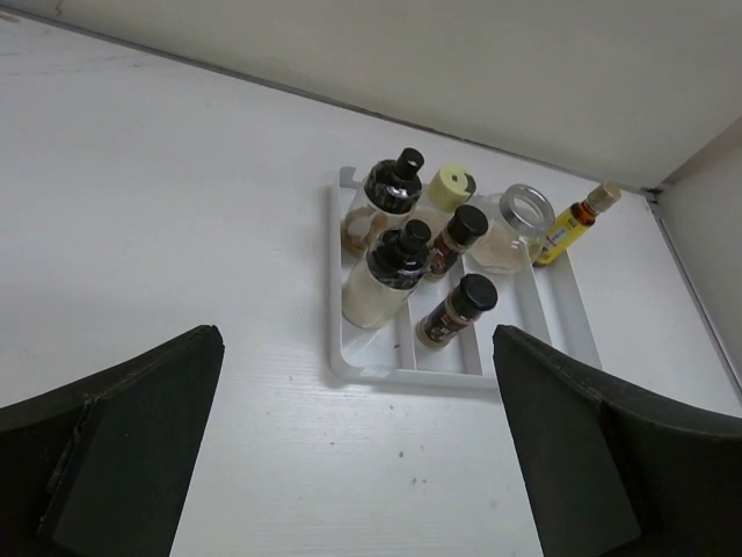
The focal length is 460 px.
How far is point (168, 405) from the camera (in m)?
0.111
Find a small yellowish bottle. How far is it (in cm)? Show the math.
Pixel: (575, 221)
Opposite edges: (541, 251), (615, 184)
Size in the image = sqrt((615 - 541)^2 + (251 - 184)^2) = 100 px
Actual size ≈ 12.2 cm
Depth = focal length * actual size / size in the image = 460 * 12.2 / 100 = 56.1 cm
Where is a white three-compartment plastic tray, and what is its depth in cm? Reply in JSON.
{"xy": [539, 301], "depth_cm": 56.3}
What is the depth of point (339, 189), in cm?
58.0
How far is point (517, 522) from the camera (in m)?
0.448
